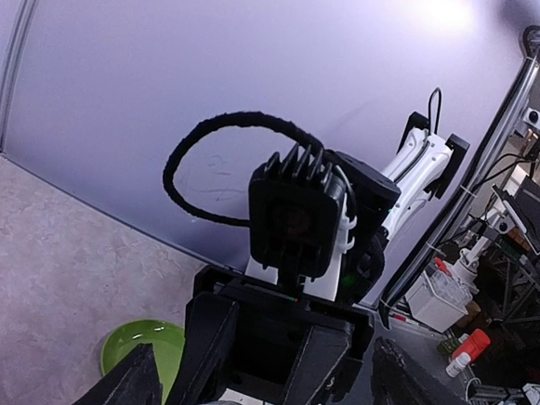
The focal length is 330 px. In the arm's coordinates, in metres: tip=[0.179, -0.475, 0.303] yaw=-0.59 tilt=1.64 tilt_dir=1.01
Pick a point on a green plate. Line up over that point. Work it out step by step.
Green plate: pixel (165, 336)
Where the gripper would land: (235, 398)
Gap right in the picture ≈ -0.016 m
Gap up in the picture ≈ 0.241 m
Picture right, in the arm's axes = (cos(yaw), sin(yaw)) = (cos(-0.59), sin(-0.59)) = (0.831, -0.556)
Picture up, in the arm's axes = (-sin(yaw), cos(yaw)) = (0.556, 0.831)
Move = gap right × picture right + gap up × picture up = -0.016 × (0.831, -0.556) + 0.241 × (0.556, 0.831) = (0.121, 0.209) m
Target = tip + move = (0.179, -0.475) + (0.121, 0.209) = (0.300, -0.266) m
Length of the move = √(0.121² + 0.209²) = 0.241 m
Already lined up (within 0.02 m)? 0.241 ≥ 0.02, so no
